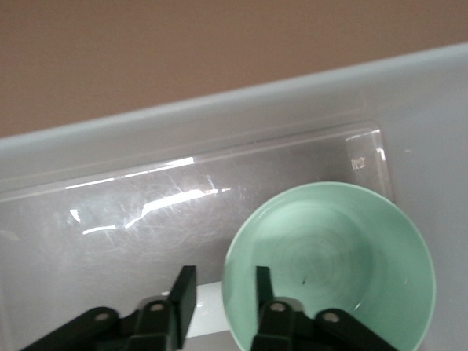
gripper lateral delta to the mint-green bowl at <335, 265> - Right: 7.6 centimeters.
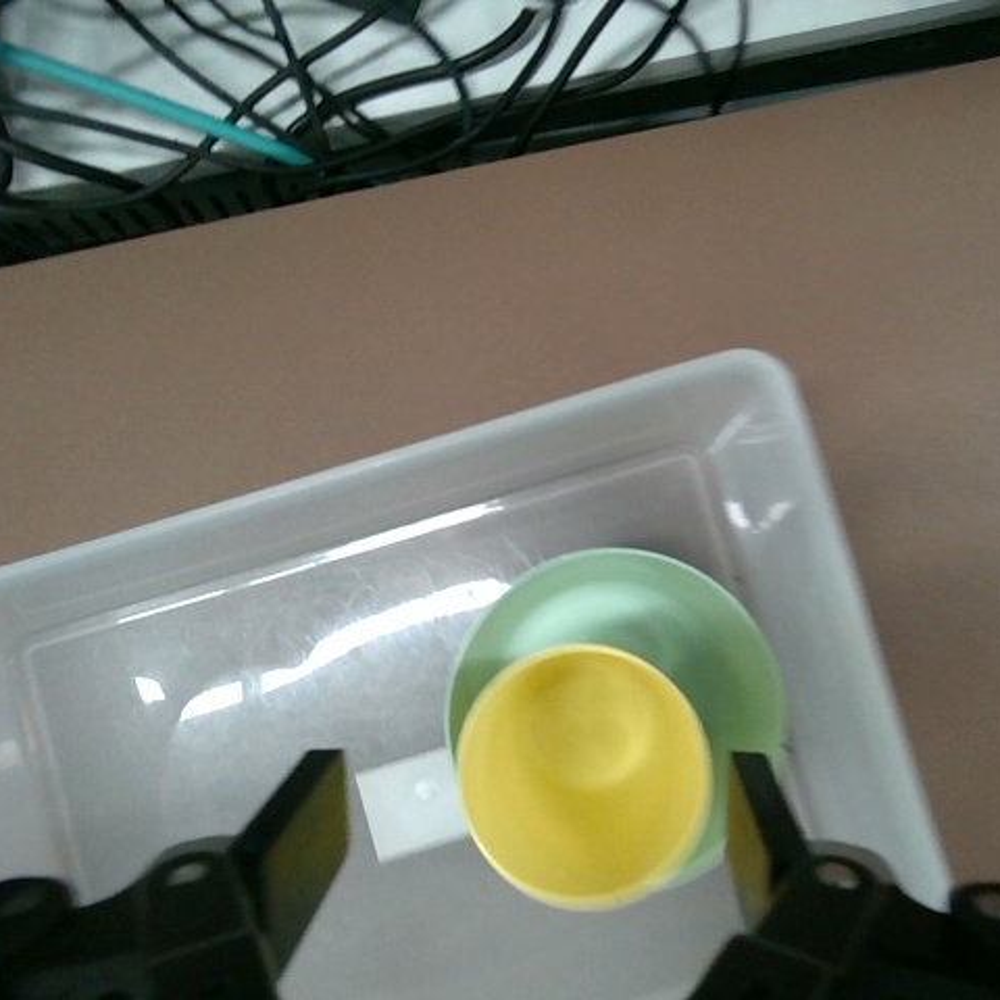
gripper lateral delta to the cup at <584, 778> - Right: 1.0 centimeters.
